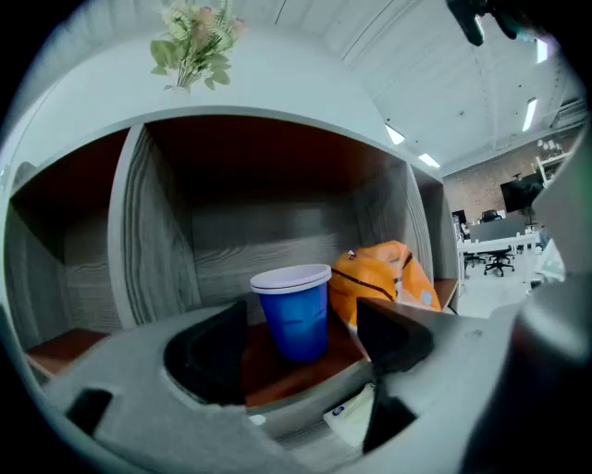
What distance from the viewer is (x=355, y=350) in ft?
0.360

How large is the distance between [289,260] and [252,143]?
0.165 meters

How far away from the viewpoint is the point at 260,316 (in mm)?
187

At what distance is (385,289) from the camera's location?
105 millimetres

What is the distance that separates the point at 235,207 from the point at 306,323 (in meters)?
0.178

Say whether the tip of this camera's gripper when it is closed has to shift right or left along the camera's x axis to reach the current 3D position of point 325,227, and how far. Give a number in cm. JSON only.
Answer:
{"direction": "right", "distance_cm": 4.0}

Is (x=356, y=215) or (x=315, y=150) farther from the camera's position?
(x=356, y=215)

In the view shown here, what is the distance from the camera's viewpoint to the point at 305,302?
0.096m

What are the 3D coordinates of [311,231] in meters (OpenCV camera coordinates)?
(0.021, -0.007, 0.240)

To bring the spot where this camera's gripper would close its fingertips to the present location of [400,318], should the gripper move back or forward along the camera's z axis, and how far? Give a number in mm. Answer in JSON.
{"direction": "back", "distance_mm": 56}

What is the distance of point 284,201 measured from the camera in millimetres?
227

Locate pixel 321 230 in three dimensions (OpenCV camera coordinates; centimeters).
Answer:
(4.0, -1.0, 24.9)

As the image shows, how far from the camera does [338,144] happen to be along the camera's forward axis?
130 mm

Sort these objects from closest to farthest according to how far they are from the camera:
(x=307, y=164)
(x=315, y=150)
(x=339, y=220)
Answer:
(x=315, y=150), (x=307, y=164), (x=339, y=220)

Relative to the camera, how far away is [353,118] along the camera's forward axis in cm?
35.8

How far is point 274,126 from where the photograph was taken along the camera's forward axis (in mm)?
97

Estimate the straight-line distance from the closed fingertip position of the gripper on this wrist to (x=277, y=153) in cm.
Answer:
14.5

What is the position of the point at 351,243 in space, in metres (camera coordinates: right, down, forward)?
(0.108, 0.015, 0.274)

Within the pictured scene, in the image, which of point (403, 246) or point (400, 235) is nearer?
point (403, 246)

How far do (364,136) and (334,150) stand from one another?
4.0cm

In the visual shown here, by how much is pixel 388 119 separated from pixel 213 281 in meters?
2.713

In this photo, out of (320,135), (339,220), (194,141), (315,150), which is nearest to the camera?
(194,141)

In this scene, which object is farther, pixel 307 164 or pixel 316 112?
pixel 316 112

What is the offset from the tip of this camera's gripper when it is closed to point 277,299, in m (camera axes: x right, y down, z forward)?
(-0.024, -0.008, -0.015)

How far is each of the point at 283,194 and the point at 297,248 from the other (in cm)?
9.3

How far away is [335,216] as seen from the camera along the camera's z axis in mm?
266

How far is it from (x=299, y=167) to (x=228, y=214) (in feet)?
0.391
